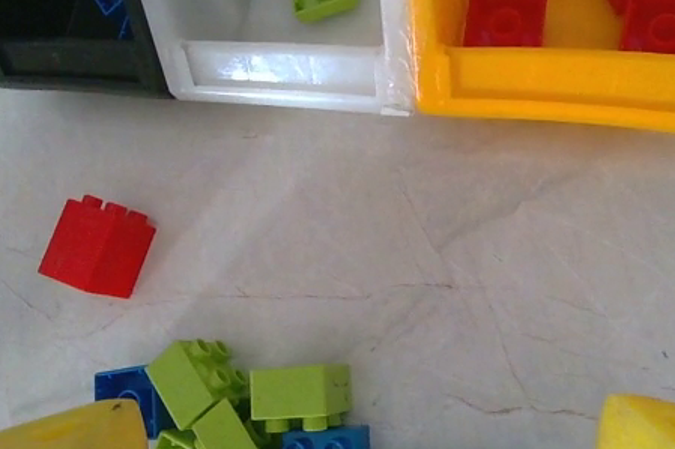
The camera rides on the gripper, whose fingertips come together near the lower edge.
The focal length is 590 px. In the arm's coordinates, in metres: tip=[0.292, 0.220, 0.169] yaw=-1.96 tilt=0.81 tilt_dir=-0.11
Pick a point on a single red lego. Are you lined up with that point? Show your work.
Single red lego: pixel (98, 245)
Spot straight below the gripper: (476, 407)
Gap right in the picture ≈ -0.165 m
Gap up in the picture ≈ 0.073 m
Picture right, in the arm's axes = (cos(yaw), sin(yaw)) = (cos(-1.96), sin(-1.96)) = (-0.379, -0.925)
Picture up, in the arm's axes = (-sin(yaw), cos(yaw)) = (0.925, -0.379)
Move = gap right × picture right + gap up × picture up = -0.165 × (-0.379, -0.925) + 0.073 × (0.925, -0.379) = (0.130, 0.125) m
Target = tip + move = (0.292, 0.220) + (0.130, 0.125) = (0.422, 0.345) m
Distance to move = √(0.130² + 0.125²) = 0.180 m
Lined up (within 0.02 m)? 0.180 ≥ 0.02, so no
